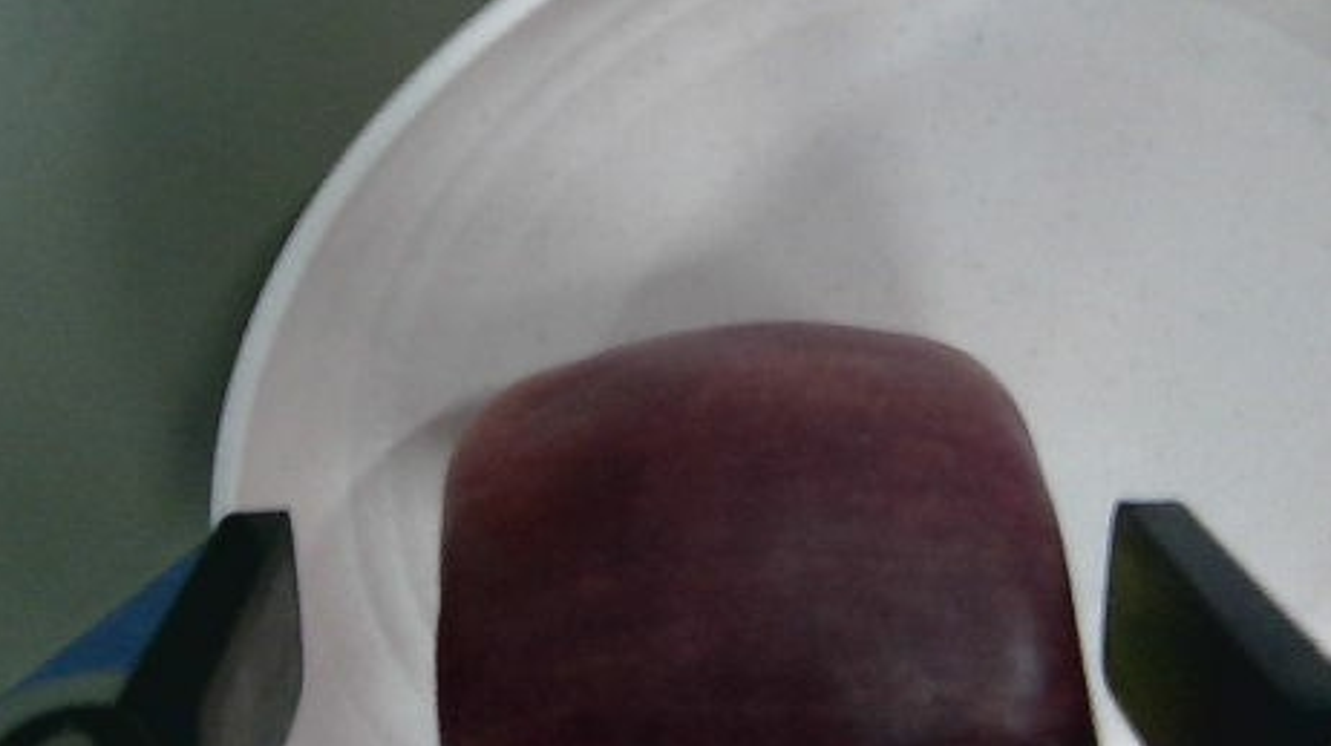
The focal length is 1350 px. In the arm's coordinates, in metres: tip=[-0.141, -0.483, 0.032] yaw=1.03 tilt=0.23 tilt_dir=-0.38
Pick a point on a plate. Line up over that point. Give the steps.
Plate: at (1090, 76)
Where the gripper would land: (696, 543)
Gap right in the picture ≈ 0.049 m
Gap up in the picture ≈ 0.048 m
Picture right, in the arm's axes = (cos(yaw), sin(yaw)) = (cos(1.03), sin(1.03)) = (0.515, 0.857)
Picture up, in the arm's axes = (-sin(yaw), cos(yaw)) = (-0.857, 0.515)
Move = gap right × picture right + gap up × picture up = 0.049 × (0.515, 0.857) + 0.048 × (-0.857, 0.515) = (-0.016, 0.067) m
Goal = tip + move = (-0.141, -0.483) + (-0.016, 0.067) = (-0.157, -0.416) m
Length of the move = √((-0.016)² + 0.067²) = 0.069 m
Lined up before the move (within 0.02 m)? 0.069 ≥ 0.02, so no
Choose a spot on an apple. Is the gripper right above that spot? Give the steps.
Apple: at (759, 655)
Where the gripper would land: (696, 543)
Gap right in the picture ≈ 0.002 m
Gap up in the picture ≈ 0.019 m (as if seen from straight overhead; perspective puts the point's pixel below the landing spot)
Picture right, in the arm's axes = (cos(yaw), sin(yaw)) = (cos(1.03), sin(1.03)) = (0.515, 0.857)
Picture up, in the arm's axes = (-sin(yaw), cos(yaw)) = (-0.857, 0.515)
Move = gap right × picture right + gap up × picture up = 0.002 × (0.515, 0.857) + 0.019 × (-0.857, 0.515) = (-0.015, 0.011) m
Goal = tip + move = (-0.141, -0.483) + (-0.015, 0.011) = (-0.156, -0.472) m
Length of the move = √((-0.015)² + 0.011²) = 0.019 m
Lined up (within 0.02 m)? 0.019 < 0.02, so yes
